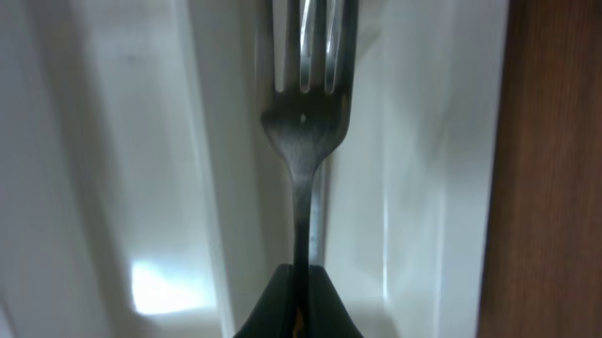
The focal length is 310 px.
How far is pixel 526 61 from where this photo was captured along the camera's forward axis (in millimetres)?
163

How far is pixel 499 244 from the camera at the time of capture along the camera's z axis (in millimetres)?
190

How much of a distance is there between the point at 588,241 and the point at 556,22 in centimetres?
13.7

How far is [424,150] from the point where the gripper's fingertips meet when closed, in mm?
75

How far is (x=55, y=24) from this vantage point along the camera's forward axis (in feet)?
0.497

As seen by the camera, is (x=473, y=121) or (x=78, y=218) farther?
(x=78, y=218)

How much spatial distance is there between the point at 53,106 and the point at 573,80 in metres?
0.282

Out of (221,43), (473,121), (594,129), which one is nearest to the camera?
(473,121)

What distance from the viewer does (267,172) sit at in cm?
17.1

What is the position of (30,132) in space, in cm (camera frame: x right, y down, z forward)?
(-13.8, -1.8, 15.5)

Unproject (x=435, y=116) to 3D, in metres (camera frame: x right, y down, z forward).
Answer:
(0.055, -0.020, 0.121)

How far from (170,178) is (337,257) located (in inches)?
4.26

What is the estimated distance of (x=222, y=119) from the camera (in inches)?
6.45

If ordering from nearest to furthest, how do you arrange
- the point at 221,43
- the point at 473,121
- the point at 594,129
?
the point at 473,121 → the point at 221,43 → the point at 594,129

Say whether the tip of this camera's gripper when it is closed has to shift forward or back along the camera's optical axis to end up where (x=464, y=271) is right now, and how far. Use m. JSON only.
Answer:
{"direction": "forward", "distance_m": 0.042}

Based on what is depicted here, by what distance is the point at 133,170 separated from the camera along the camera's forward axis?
0.559 ft

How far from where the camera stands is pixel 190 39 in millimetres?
155

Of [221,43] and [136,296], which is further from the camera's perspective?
[136,296]

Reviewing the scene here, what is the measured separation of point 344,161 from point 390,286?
87 millimetres

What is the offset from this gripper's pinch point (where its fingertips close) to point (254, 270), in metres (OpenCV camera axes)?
(-0.027, 0.028, 0.091)

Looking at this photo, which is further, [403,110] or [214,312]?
[214,312]

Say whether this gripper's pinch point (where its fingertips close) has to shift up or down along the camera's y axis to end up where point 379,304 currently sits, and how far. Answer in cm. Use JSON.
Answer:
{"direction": "down", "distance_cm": 5.3}

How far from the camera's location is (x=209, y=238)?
181 mm

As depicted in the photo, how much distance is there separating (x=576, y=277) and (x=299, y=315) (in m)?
0.216

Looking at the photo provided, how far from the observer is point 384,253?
0.611 feet

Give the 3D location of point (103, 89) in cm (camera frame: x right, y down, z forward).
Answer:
(-10.3, -4.1, 16.0)

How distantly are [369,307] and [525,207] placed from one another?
0.114m
